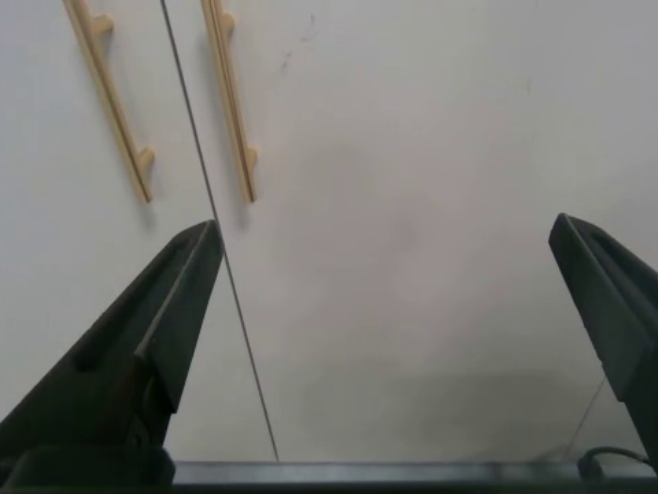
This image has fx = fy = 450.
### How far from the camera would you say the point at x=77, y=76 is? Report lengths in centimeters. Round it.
31 cm

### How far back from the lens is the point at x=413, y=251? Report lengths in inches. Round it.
15 in

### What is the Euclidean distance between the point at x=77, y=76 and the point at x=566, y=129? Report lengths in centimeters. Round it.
34 cm

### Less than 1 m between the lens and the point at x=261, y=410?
yes

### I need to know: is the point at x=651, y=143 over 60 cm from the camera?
no

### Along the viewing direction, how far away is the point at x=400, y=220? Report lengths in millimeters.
372 mm

